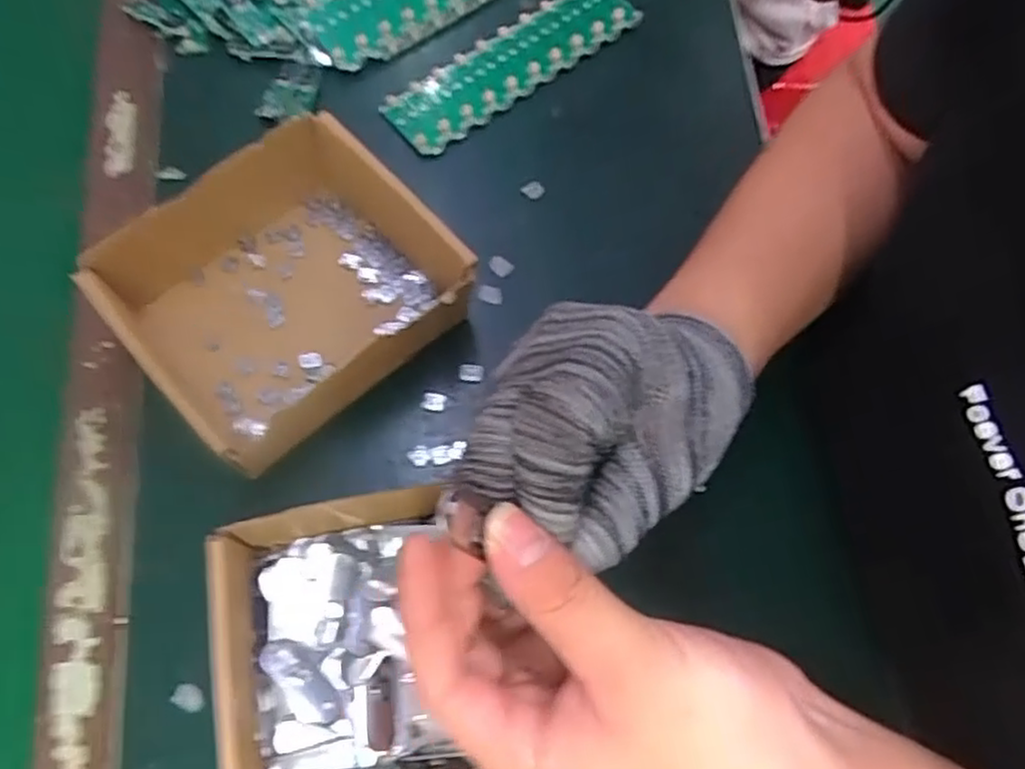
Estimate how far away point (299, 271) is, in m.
0.377
